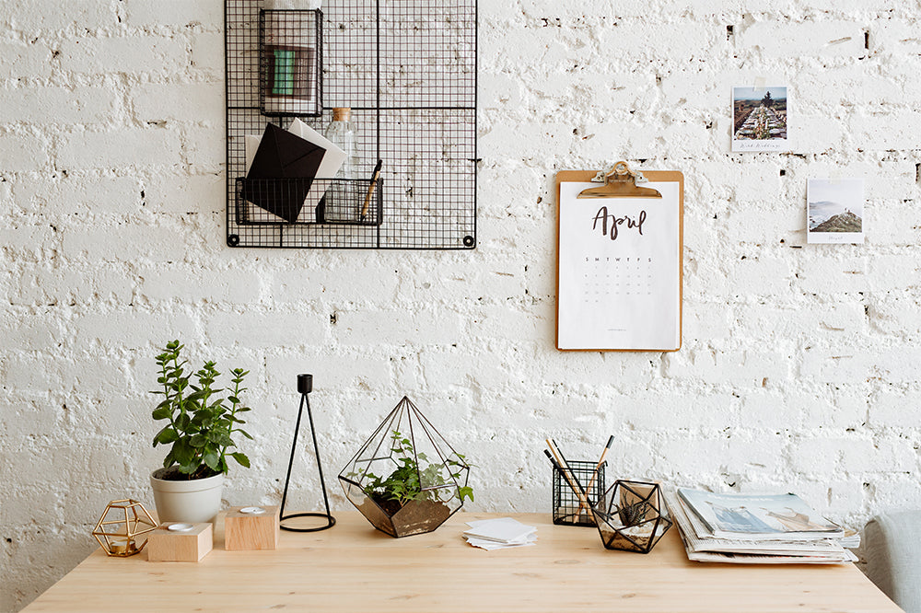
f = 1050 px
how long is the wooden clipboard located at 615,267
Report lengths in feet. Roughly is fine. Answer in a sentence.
The estimate for the length of the wooden clipboard located at 615,267 is 1 ft.
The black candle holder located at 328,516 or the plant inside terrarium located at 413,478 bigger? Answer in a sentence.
Comparing the real dimensions of the black candle holder located at 328,516 and the plant inside terrarium located at 413,478, the bigger is the black candle holder.
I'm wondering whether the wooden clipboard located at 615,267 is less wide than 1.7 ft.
yep
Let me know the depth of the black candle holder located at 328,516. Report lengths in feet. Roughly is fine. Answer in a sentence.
Measured from the camera, the black candle holder located at 328,516 is 6 ft away.
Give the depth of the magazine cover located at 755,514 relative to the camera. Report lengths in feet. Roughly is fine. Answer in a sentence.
The magazine cover located at 755,514 lies at roughly 5 ft from the camera.
